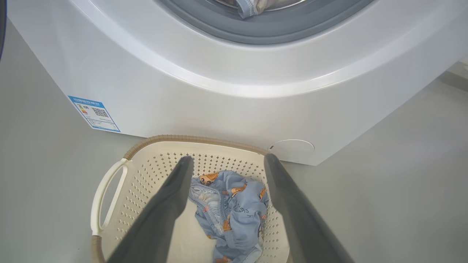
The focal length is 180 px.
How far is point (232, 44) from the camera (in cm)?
24.8
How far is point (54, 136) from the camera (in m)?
0.420
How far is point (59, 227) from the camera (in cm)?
33.7
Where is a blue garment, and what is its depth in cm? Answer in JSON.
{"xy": [234, 208], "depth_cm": 34.2}
